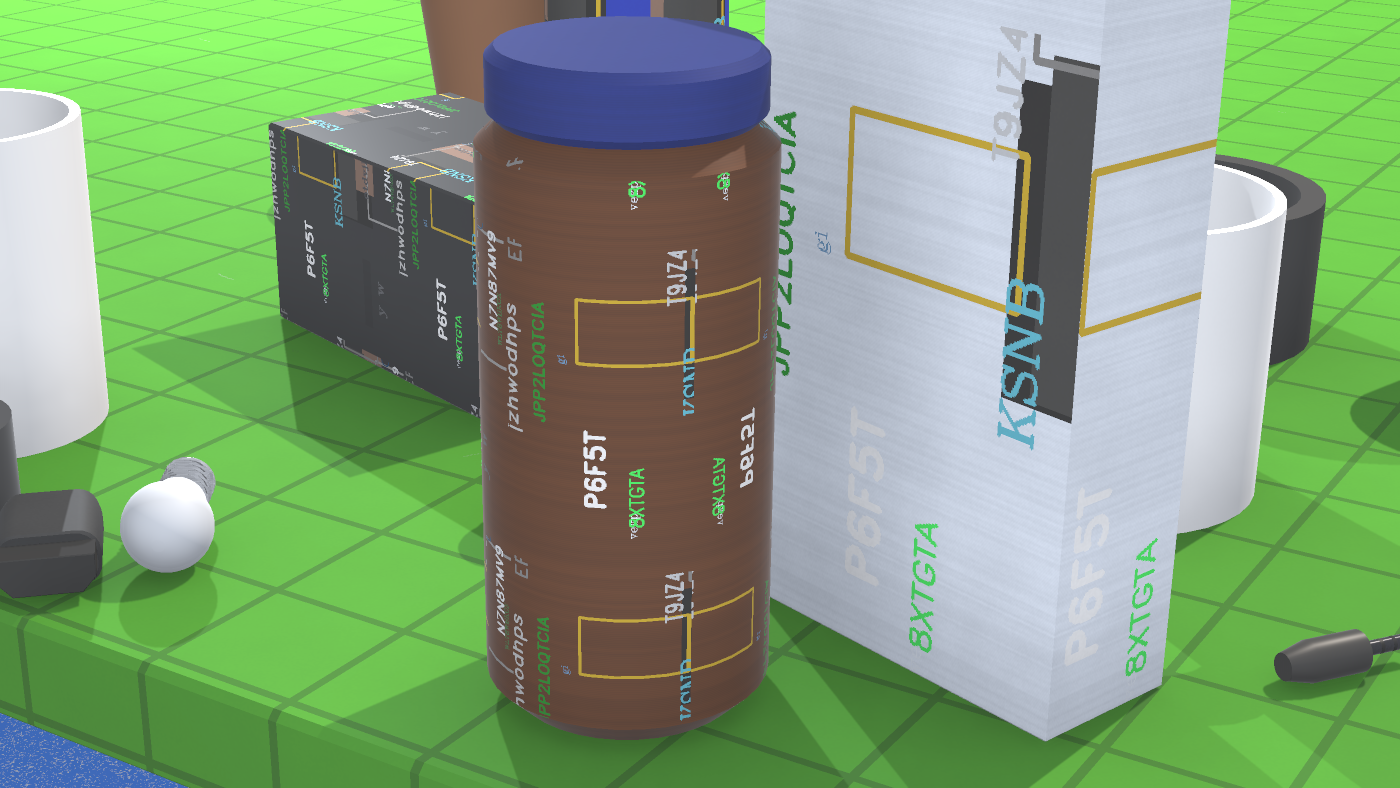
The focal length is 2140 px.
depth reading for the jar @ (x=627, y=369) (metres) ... 0.425
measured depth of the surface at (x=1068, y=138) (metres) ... 0.419
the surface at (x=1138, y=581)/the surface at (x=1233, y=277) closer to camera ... surface at (x=1138, y=581)
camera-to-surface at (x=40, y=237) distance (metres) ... 0.588
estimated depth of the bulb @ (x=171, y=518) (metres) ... 0.523
